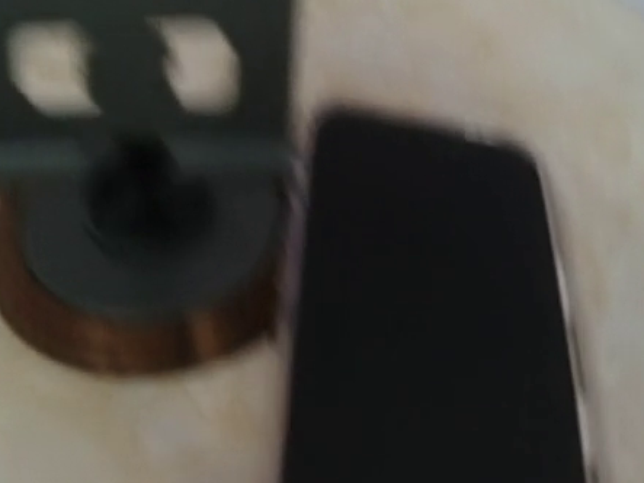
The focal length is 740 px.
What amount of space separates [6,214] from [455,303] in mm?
121

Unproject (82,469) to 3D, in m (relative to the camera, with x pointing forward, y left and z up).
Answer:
(0.156, 0.053, -0.050)

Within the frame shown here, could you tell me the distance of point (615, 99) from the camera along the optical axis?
263mm

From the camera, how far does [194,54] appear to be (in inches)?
9.93

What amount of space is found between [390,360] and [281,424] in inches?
1.19

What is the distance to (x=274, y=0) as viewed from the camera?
13.5 centimetres

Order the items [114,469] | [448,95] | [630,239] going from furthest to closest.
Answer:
[448,95]
[630,239]
[114,469]

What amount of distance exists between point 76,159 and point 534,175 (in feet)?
0.431

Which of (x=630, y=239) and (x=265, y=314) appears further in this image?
(x=630, y=239)

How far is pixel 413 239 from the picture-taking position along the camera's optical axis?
0.191 meters

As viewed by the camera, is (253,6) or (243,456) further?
(243,456)

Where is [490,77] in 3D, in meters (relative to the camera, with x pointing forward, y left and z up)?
(0.261, -0.061, 0.059)

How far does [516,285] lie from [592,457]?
0.153 ft

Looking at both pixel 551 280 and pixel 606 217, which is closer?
pixel 551 280

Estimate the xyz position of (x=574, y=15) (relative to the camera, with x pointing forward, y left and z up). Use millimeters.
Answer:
(298, -106, 95)

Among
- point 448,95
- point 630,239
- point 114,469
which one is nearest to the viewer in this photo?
point 114,469

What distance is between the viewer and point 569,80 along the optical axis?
26.6 cm

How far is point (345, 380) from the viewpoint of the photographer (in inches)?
6.34

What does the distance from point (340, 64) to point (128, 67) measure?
13.0 centimetres

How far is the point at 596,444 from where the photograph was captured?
0.172m

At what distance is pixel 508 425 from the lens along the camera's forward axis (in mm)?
159

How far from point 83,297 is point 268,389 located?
5.0 centimetres

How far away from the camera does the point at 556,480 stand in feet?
0.499
